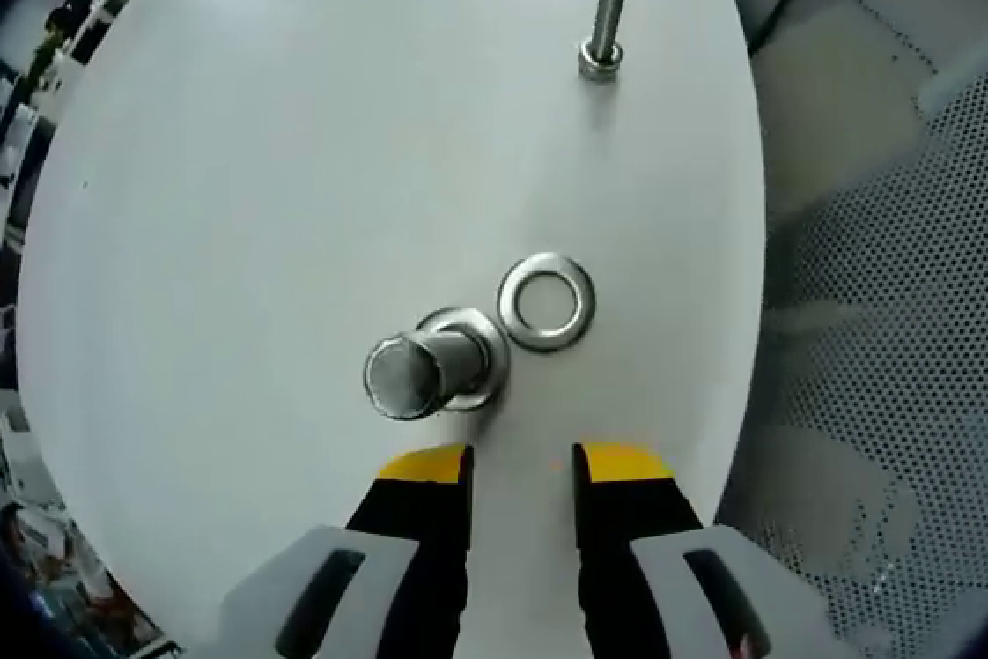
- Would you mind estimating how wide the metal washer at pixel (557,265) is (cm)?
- 3.8 centimeters
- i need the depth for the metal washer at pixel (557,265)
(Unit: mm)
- 146 millimeters
